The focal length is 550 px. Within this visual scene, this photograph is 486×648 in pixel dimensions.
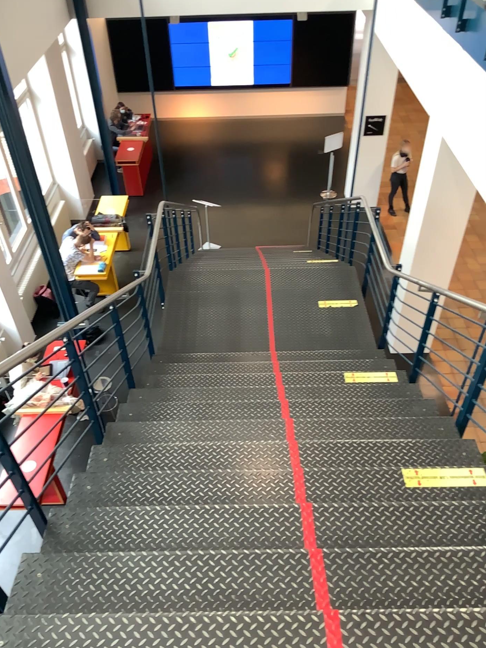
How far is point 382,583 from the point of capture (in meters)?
2.00

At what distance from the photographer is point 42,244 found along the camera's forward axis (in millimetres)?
2749

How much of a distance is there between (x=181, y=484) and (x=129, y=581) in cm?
71

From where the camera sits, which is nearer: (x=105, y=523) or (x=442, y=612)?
(x=442, y=612)

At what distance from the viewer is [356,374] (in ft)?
14.3

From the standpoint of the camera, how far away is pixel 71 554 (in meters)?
2.20

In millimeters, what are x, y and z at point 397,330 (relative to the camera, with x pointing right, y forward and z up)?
(1301, 4649, -54)

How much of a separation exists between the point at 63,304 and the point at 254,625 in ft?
6.10

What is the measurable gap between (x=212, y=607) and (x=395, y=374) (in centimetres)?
283

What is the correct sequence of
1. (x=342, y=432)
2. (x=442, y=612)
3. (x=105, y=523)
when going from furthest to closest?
(x=342, y=432) → (x=105, y=523) → (x=442, y=612)

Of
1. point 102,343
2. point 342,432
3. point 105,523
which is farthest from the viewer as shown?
point 102,343

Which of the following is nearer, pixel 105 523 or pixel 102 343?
pixel 105 523

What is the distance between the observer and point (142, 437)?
3334mm

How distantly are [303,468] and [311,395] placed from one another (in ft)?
3.68

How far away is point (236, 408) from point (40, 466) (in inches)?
64.2

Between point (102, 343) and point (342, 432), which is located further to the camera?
point (102, 343)

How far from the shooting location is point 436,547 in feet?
7.22

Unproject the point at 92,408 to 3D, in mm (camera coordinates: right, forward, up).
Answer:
(-892, 3278, -503)

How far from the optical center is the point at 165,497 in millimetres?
2612

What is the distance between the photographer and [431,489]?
2.66 metres

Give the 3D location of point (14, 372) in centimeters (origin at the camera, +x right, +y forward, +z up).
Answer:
(-90, 216, -19)

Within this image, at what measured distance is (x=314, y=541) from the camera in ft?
7.52

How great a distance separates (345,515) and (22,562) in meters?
1.34
